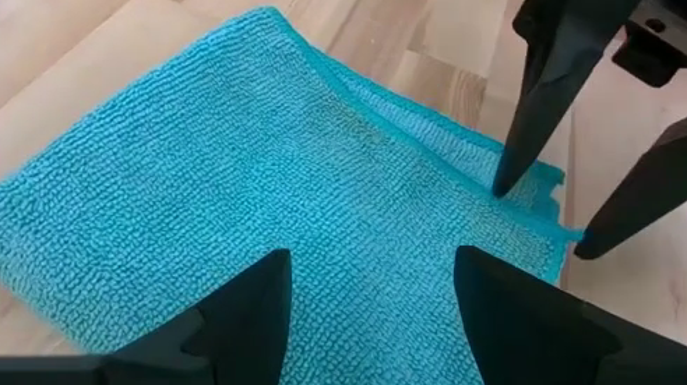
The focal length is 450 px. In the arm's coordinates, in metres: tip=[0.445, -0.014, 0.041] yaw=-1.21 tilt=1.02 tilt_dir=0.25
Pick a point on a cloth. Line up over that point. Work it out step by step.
Cloth: at (240, 170)
Where the gripper would land: (343, 319)
Error right in the picture ≈ -0.037 m
Error up in the picture ≈ 0.049 m
Picture right, in the arm's axes = (cos(yaw), sin(yaw)) = (cos(-1.21), sin(-1.21)) = (0.353, -0.936)
Picture up, in the arm's axes = (-sin(yaw), cos(yaw)) = (0.936, 0.353)
Move = error right × picture right + error up × picture up = -0.037 × (0.353, -0.936) + 0.049 × (0.936, 0.353) = (0.033, 0.052) m
Goal = tip + move = (0.445, -0.014) + (0.033, 0.052) = (0.478, 0.038) m
Length of the move = √(0.033² + 0.052²) = 0.062 m
Lined up already (within 0.02 m)? 0.062 ≥ 0.02, so no
